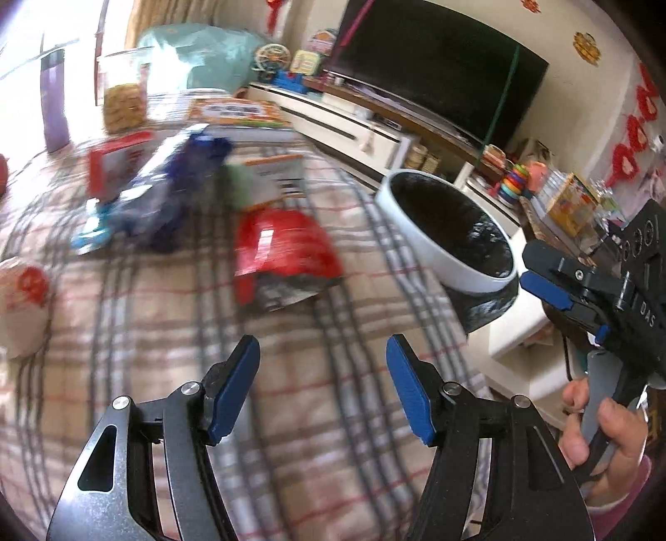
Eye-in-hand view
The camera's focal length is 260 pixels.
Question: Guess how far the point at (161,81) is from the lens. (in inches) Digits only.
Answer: 45.2

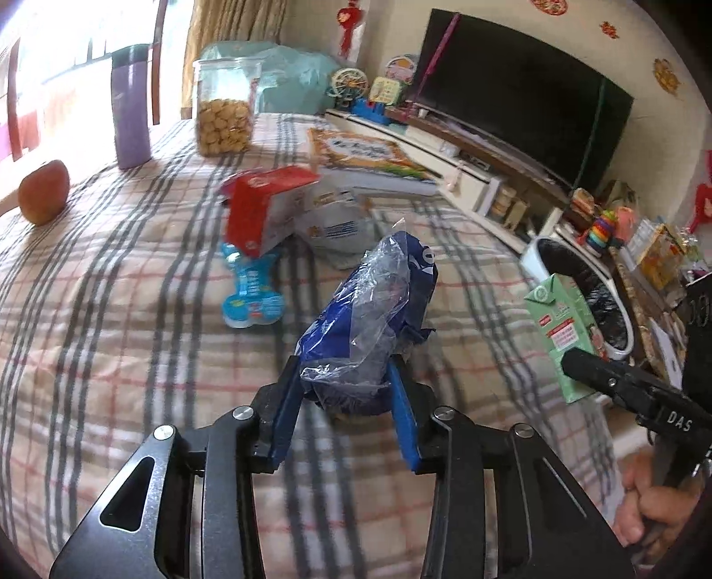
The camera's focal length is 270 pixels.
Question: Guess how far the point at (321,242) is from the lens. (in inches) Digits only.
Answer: 7.6

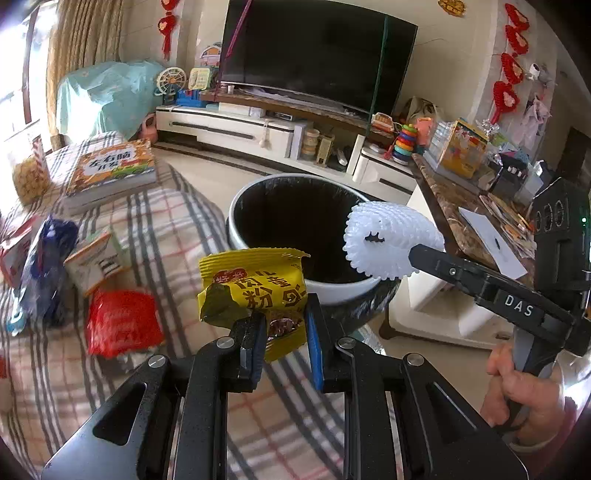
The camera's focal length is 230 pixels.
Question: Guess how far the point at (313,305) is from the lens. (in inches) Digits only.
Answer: 4.1

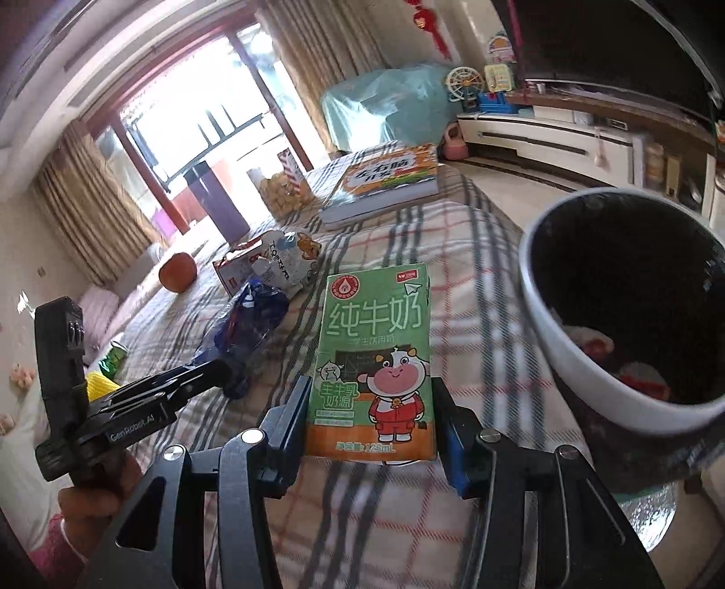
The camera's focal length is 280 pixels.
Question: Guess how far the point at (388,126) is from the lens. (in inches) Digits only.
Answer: 55.2

